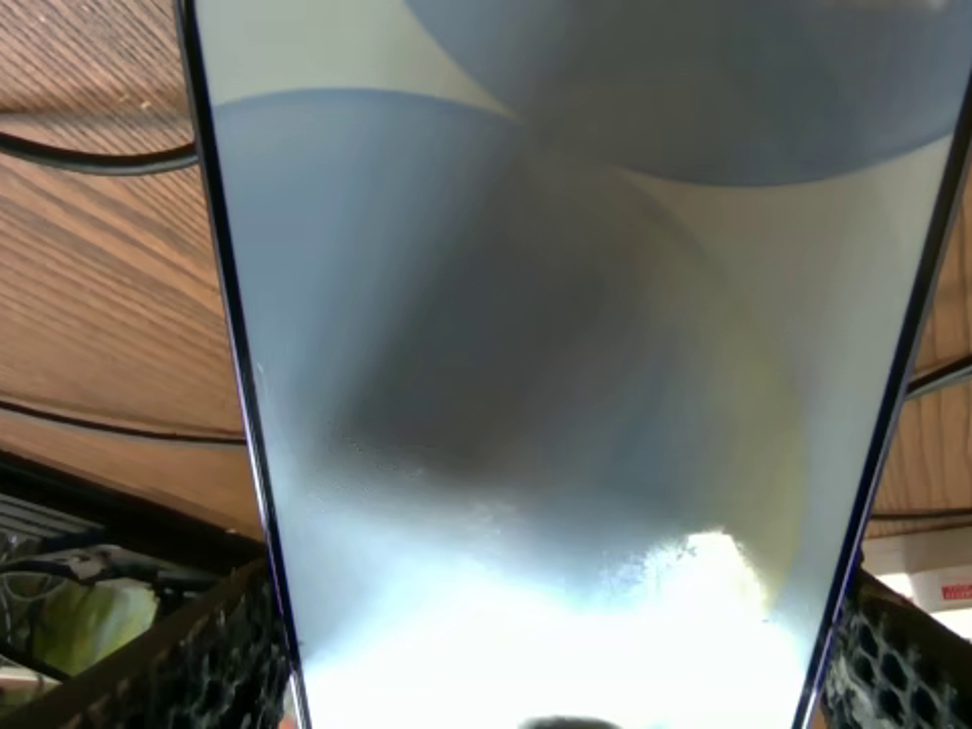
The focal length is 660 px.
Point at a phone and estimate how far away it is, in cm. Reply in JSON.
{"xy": [580, 209], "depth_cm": 6.8}
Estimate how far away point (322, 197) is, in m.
0.07
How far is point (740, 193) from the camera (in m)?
0.07
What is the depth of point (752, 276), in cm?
7.0
